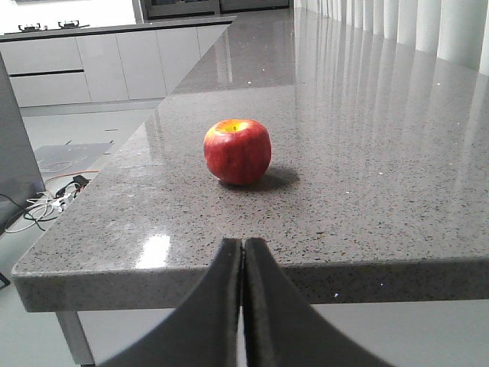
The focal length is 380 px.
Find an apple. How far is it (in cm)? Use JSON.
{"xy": [237, 143], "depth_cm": 37.2}
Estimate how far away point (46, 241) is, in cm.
34.1
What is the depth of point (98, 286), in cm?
29.8
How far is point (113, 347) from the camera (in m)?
0.330
